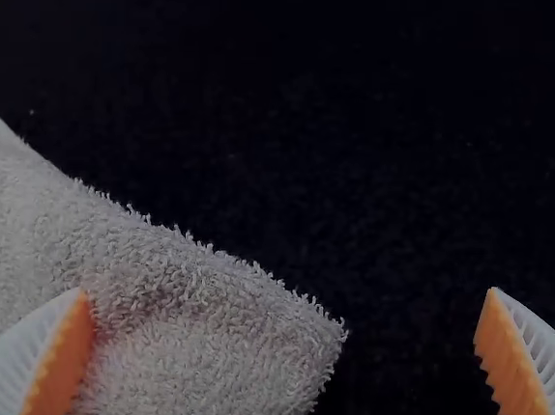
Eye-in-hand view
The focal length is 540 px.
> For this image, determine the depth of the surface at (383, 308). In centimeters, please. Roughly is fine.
13 centimeters.
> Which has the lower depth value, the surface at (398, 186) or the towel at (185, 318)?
The towel at (185, 318).
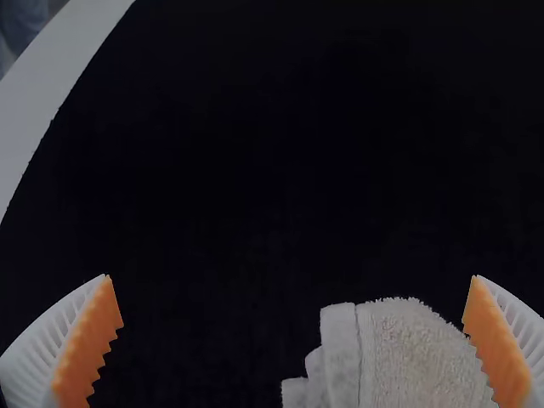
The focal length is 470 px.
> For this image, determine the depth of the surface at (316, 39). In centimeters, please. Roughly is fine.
46 centimeters.
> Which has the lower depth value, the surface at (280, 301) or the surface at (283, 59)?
The surface at (280, 301).
